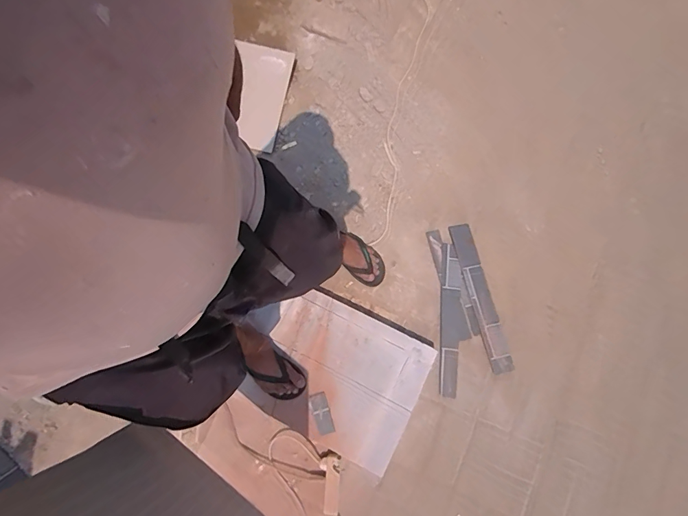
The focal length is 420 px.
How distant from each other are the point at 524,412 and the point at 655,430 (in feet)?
1.303

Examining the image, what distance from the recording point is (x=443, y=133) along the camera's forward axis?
5.006ft

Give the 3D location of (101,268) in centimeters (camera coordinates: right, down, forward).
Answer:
(-14.1, 0.6, 24.7)

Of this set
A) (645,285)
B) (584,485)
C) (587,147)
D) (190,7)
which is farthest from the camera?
(587,147)

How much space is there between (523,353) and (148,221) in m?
1.314

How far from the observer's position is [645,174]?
1496mm

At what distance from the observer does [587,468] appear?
1.264 meters

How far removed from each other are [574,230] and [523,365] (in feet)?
1.632

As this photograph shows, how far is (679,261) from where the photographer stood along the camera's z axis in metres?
1.413

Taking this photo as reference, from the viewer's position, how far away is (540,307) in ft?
4.479

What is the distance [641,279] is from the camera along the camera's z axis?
54.89 inches

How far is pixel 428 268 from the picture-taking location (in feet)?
4.642

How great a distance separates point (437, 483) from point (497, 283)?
63.9cm

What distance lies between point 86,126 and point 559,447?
146.4 centimetres

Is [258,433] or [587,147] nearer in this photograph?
[258,433]

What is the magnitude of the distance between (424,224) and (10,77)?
1351 millimetres

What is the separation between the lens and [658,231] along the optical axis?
1452mm

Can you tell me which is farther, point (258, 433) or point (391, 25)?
point (391, 25)

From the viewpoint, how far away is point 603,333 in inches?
52.85

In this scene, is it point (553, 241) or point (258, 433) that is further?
point (553, 241)

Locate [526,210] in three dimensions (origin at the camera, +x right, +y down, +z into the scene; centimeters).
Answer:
(62.8, -16.4, 146.2)

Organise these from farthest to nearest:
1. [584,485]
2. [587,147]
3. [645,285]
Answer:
[587,147] → [645,285] → [584,485]

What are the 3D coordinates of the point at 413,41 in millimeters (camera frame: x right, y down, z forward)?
(272, -846, 1657)
